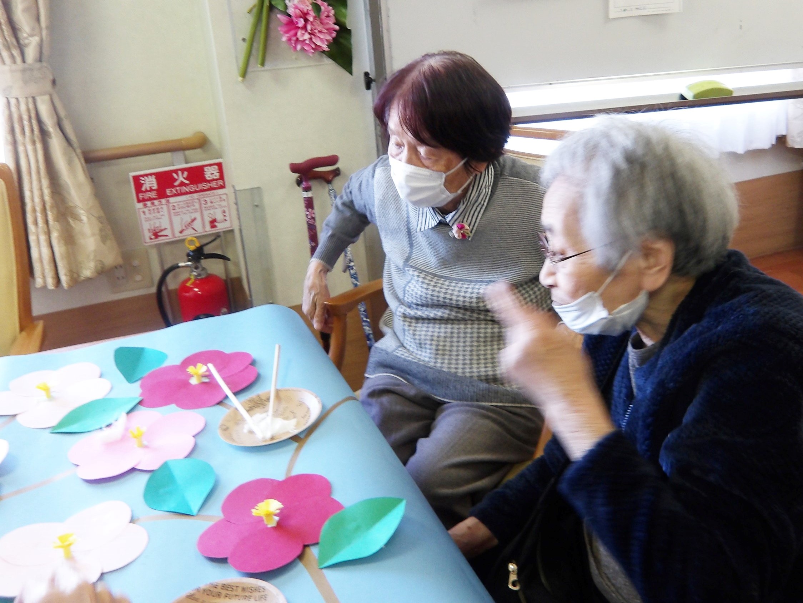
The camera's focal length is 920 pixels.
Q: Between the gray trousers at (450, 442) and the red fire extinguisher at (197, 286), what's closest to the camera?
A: gray trousers
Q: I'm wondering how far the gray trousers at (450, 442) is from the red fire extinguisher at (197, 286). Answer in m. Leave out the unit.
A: 1.634
